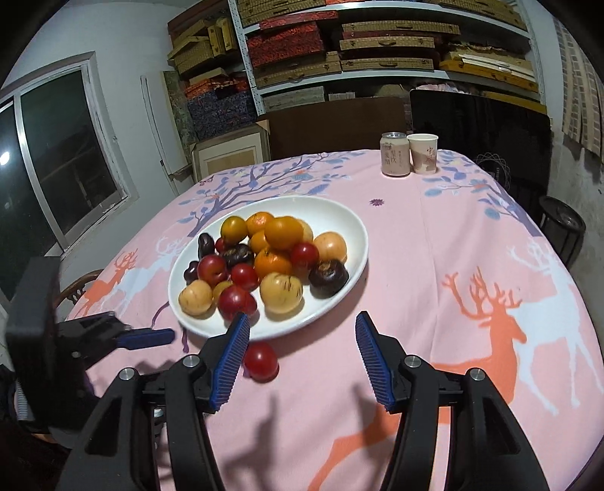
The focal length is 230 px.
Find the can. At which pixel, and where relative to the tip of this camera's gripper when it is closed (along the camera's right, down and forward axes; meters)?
(395,154), offset (0.187, -0.249, 0.292)

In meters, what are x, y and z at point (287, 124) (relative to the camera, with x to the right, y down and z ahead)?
(-0.101, -0.812, 1.257)

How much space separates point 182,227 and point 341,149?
1100 mm

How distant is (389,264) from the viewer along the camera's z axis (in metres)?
0.26

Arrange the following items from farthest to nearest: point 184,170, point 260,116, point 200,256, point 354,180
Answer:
1. point 184,170
2. point 260,116
3. point 354,180
4. point 200,256

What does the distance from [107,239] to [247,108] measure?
1.23 meters

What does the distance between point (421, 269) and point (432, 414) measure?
21.7cm

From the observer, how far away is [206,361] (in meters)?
0.07

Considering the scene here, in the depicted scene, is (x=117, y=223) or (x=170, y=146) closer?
(x=117, y=223)

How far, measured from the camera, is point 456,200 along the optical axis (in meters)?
0.33

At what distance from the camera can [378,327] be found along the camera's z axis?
199mm

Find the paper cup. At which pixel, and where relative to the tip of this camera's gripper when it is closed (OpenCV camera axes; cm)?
[424,153], offset (25.3, -25.6, 27.9)

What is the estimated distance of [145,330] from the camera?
0.17m

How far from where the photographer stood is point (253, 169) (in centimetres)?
66.7

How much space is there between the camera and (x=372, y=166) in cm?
51.3

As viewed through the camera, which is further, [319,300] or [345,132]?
[345,132]

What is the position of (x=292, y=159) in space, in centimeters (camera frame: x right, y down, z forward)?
(-3.3, -29.2, 65.6)

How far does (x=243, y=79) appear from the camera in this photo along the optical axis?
4.466ft

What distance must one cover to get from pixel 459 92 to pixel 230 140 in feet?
4.84
